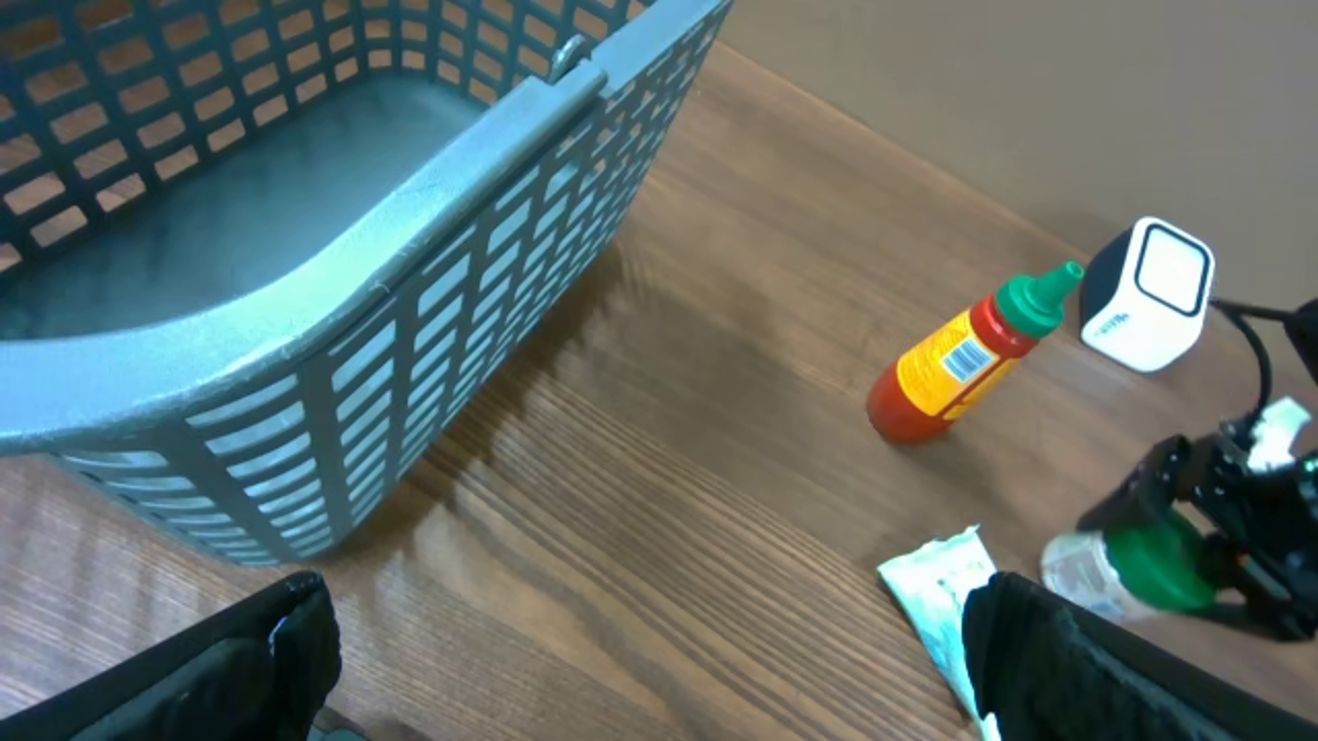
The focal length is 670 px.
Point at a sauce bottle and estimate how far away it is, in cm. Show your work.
Position in the image: (954, 367)
Endpoints: (879, 433), (1065, 263)
Apparent span = √((1065 − 879)² + (433 − 263)²) = 252 px
Physical span ≈ 17.7 cm
Distance = focal length × physical span ÷ apparent span = 670 × 17.7 ÷ 252 = 47.1 cm
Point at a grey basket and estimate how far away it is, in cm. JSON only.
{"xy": [303, 225], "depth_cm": 43.3}
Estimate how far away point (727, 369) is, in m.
0.506
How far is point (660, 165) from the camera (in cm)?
60.8
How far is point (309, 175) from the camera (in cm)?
45.4
